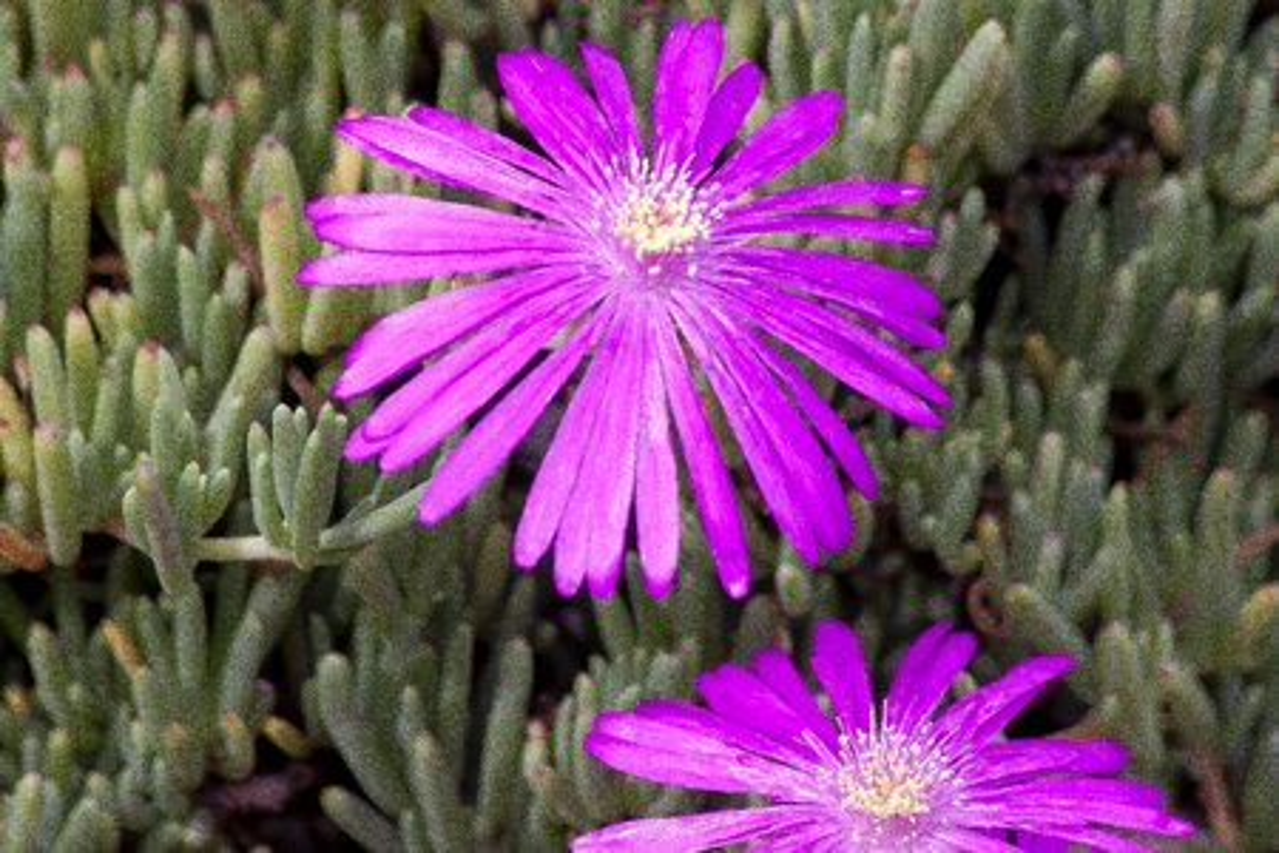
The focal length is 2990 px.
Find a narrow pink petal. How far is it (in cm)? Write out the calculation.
Location: (706, 467)
Opposite edges: (660, 319), (743, 595)
Size in pixels = √((743 − 660)² + (595 − 319)²) = 288 px
Real size ≈ 2.0 cm
Distance from the camera = focal length × real size / size in pixels = 2990 × 2.0 / 288 = 20.8 cm
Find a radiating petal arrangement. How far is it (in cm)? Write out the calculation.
Location: (629, 311)
Opposite edges: (311, 220), (947, 402)
Size in pixels = √((947 − 311)² + (402 − 220)²) = 662 px
Real size ≈ 4.9 cm
Distance from the camera = focal length × real size / size in pixels = 2990 × 4.9 / 662 = 22.1 cm
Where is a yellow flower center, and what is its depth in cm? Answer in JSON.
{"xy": [660, 217], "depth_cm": 23.1}
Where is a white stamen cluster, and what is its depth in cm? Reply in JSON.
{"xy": [888, 774], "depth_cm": 22.7}
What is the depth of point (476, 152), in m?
0.22
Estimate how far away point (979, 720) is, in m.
0.23
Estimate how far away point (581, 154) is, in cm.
23.2
